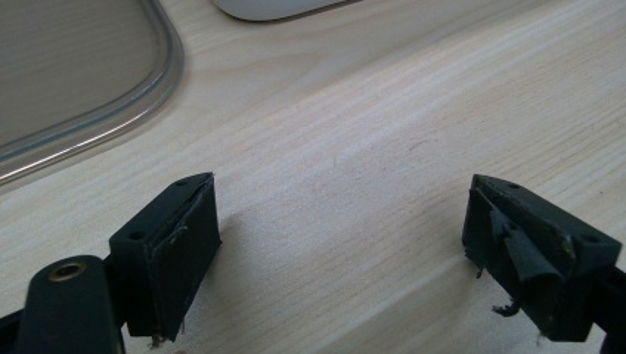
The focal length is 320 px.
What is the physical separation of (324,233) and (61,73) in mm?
135

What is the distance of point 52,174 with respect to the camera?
11.5cm

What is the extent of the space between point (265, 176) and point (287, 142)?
0.016 metres

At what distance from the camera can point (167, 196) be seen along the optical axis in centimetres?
7.6

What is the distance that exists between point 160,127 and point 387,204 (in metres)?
0.091

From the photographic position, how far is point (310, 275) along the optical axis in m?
0.096

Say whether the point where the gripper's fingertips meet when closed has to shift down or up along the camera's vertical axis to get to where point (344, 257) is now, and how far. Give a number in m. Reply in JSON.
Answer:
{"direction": "down", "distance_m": 0.018}

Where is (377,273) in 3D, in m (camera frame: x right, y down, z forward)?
(0.020, 0.029, 0.096)

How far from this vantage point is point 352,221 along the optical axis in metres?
0.104

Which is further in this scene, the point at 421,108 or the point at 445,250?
the point at 421,108

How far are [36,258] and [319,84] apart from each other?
0.117 metres

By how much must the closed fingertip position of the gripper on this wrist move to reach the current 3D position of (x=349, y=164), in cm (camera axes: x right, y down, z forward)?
(0.3, -1.1, 0.2)

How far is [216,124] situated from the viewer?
0.125 meters

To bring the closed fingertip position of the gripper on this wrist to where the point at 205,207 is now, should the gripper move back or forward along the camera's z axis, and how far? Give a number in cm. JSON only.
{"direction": "back", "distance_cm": 3.0}

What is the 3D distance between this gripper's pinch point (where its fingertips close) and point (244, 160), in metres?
0.038

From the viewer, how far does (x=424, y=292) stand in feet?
0.307

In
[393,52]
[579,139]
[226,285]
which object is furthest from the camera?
[393,52]

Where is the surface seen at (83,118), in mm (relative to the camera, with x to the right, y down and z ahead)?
(-89, -22, 123)

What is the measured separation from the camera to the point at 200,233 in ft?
0.261

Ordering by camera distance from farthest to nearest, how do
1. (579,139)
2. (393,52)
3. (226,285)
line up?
(393,52) → (579,139) → (226,285)

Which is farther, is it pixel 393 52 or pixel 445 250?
pixel 393 52

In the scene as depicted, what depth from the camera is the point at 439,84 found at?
13.2 centimetres

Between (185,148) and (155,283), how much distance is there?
0.227 ft

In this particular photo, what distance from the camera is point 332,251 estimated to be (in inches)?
3.93

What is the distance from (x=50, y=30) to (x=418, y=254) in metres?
0.191

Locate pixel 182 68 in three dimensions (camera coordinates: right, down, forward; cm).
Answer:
(-5.7, -4.7, 14.0)
